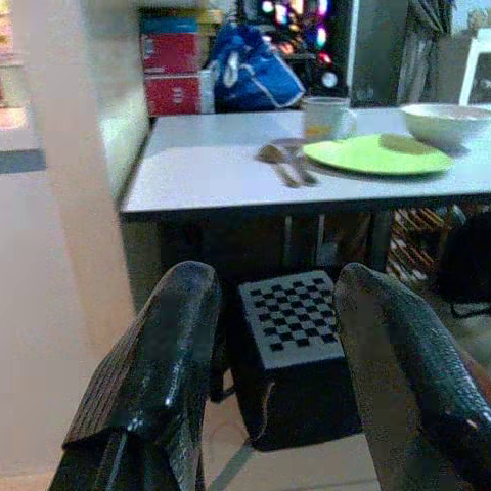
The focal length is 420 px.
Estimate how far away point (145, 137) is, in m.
1.04
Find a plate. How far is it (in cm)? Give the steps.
Position in the image: (375, 153)
Edges: (304, 149), (450, 158)
Size in the image = sqrt((450 - 304)^2 + (158 - 149)^2) = 146 px
Actual size ≈ 23.4 cm
Depth = focal length * actual size / size in the image = 420 * 23.4 / 146 = 67.3 cm
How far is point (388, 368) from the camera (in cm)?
7.1
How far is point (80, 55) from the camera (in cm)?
56.7
